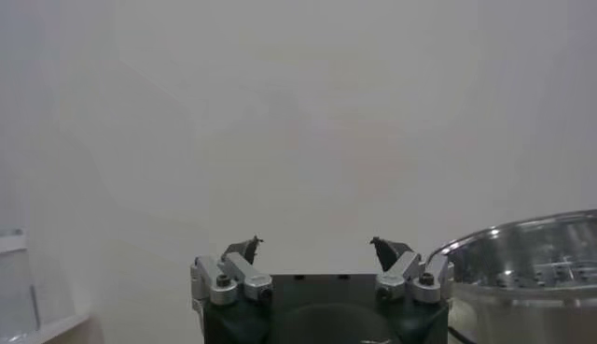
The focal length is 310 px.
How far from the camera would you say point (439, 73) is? 0.625 meters.
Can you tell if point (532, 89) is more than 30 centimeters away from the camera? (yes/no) Yes.
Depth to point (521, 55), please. 0.624 meters.
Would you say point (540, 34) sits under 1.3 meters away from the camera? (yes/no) Yes.
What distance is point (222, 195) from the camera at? 0.643 meters.
